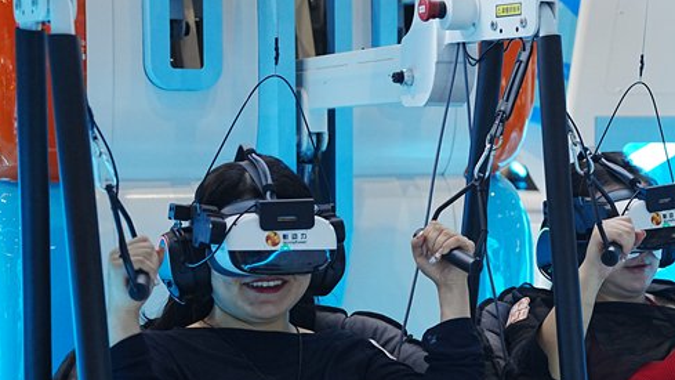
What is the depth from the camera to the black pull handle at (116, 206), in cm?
204.9
